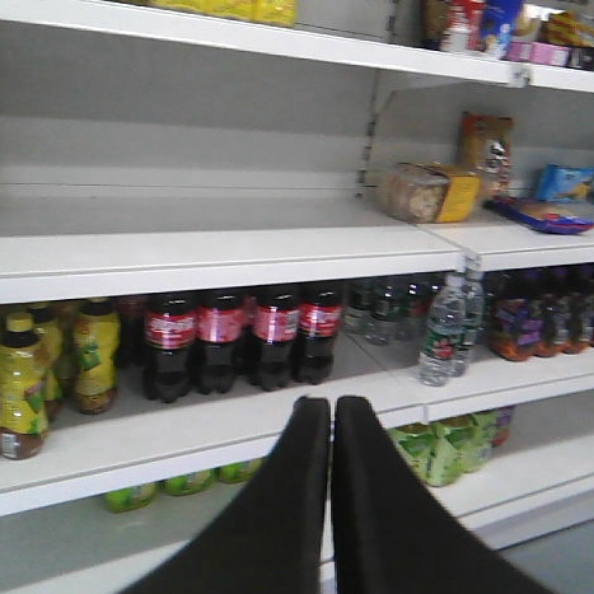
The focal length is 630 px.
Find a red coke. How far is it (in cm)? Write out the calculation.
Pixel: (322, 298)
Edge pixels: (299, 329), (336, 333)
Size in pixels = √((336 - 299)² + (333 - 329)²) = 37 px
Physical size ≈ 6.7 cm
Distance = focal length · physical size / size in pixels = 630 · 6.7 / 37 = 114.1 cm
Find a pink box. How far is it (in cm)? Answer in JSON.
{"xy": [545, 54], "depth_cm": 104.6}
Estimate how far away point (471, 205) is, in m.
1.194
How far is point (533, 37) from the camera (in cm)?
110.0
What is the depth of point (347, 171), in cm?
127.2
